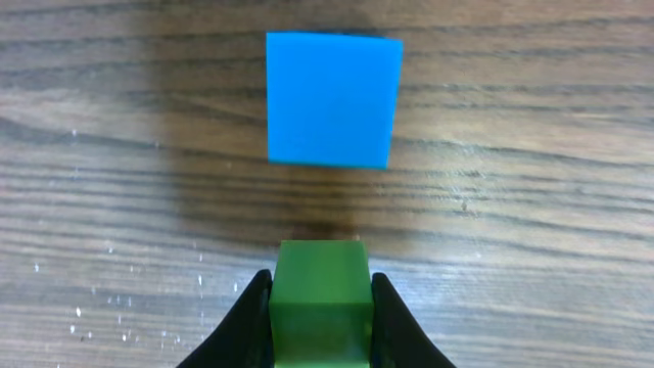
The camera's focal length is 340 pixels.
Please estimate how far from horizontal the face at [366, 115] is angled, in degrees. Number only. 10
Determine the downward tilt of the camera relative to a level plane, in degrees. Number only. 66
